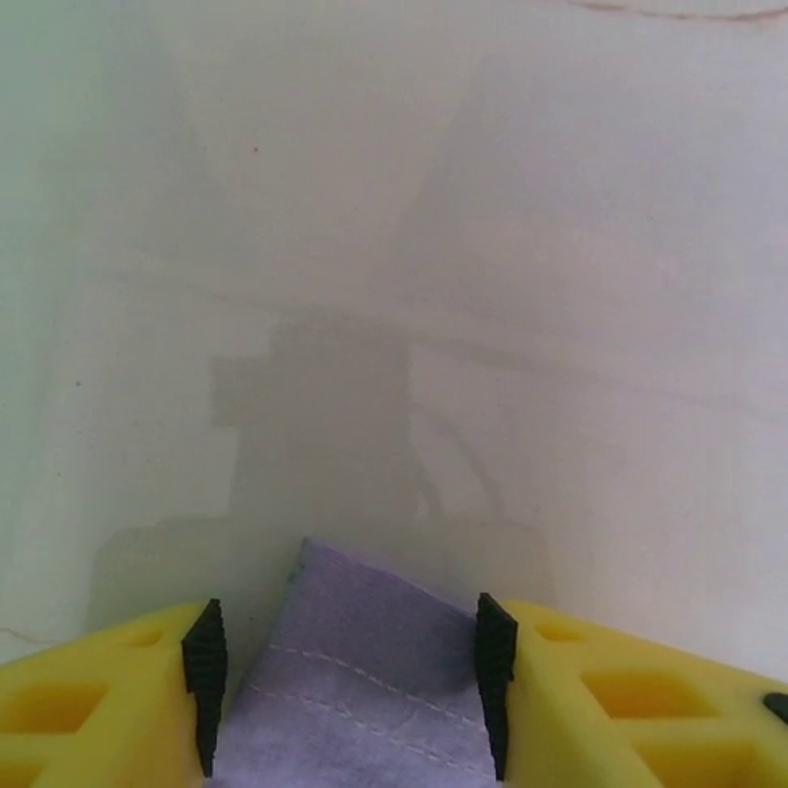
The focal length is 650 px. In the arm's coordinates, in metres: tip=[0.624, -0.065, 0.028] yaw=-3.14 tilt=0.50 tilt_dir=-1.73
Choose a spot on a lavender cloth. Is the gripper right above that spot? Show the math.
Lavender cloth: pixel (358, 696)
Spot straight below the gripper: (349, 631)
Offset right in the image ≈ 0.002 m
Offset up in the image ≈ -0.010 m
Image right, in the arm's axes = (cos(yaw), sin(yaw)) = (cos(-3.14), sin(-3.14)) = (-1.000, -0.002)
Image up, in the arm's axes = (-sin(yaw), cos(yaw)) = (0.002, -1.000)
Move = offset right × image right + offset up × image up = 0.002 × (-1.000, -0.002) + (-0.010) × (0.002, -1.000) = (-0.002, 0.010) m
Target = tip + move = (0.624, -0.065) + (-0.002, 0.010) = (0.622, -0.055) m
Length of the move = √((-0.002)² + 0.010²) = 0.010 m
Lined up (within 0.02 m)? 0.010 < 0.02, so yes
